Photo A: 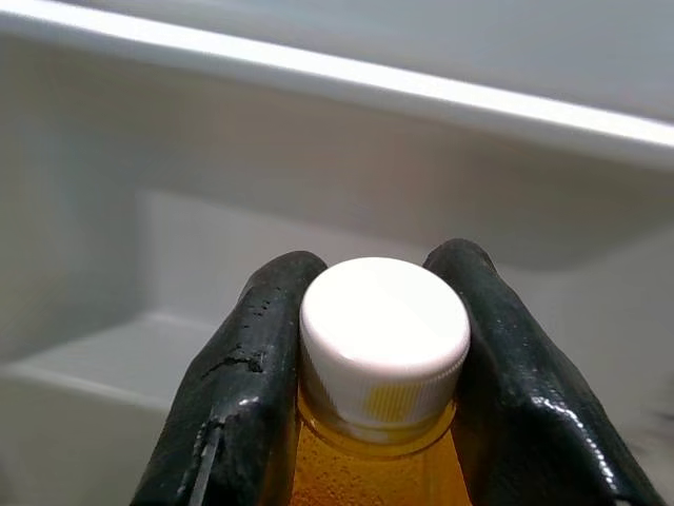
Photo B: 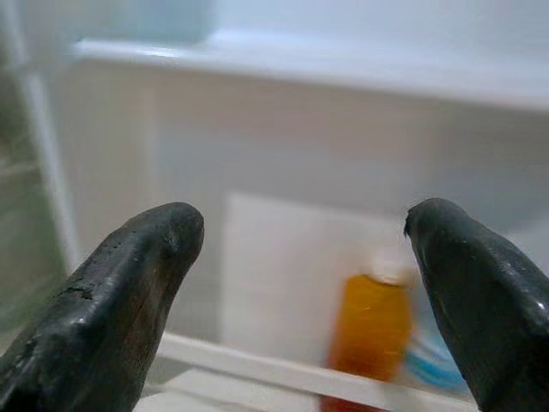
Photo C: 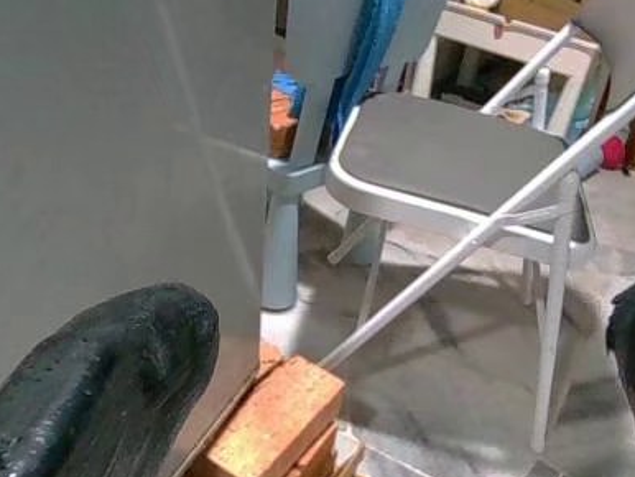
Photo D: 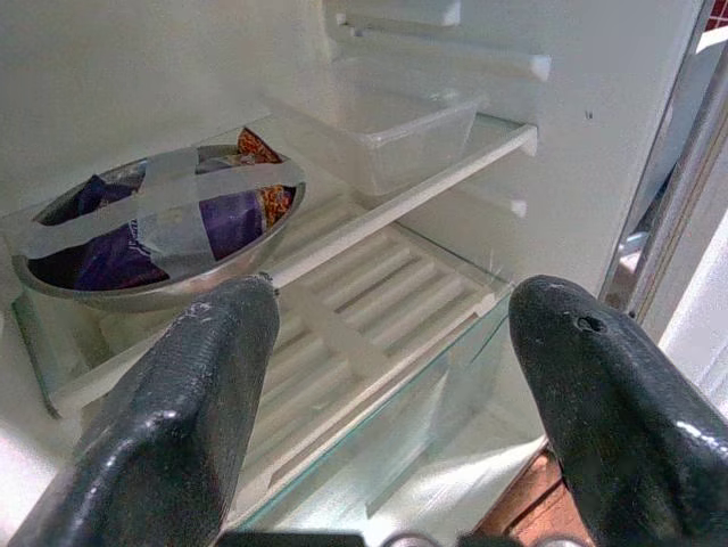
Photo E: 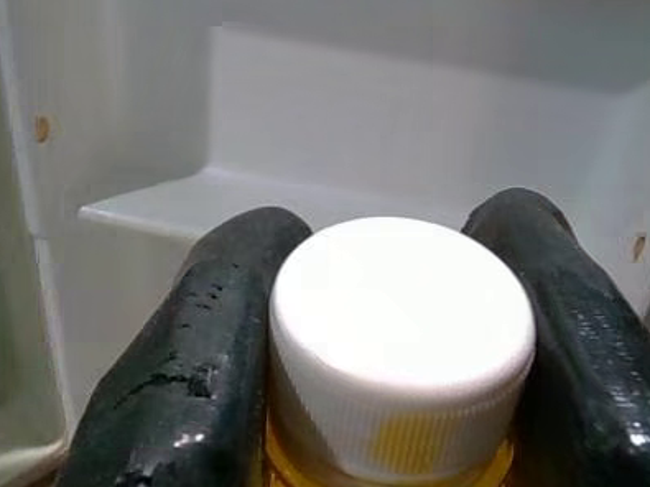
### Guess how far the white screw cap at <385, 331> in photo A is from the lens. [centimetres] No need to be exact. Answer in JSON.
{"result_cm": 7}

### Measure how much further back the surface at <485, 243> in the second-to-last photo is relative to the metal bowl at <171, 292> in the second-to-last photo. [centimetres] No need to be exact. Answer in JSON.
{"result_cm": 27}

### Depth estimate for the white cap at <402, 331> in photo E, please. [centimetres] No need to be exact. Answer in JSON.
{"result_cm": 7}

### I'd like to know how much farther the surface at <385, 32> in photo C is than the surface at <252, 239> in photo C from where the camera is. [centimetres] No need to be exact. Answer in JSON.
{"result_cm": 32}

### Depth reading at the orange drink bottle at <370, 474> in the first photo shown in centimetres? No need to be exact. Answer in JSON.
{"result_cm": 7}

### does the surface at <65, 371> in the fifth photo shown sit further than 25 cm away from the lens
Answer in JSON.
{"result": true}

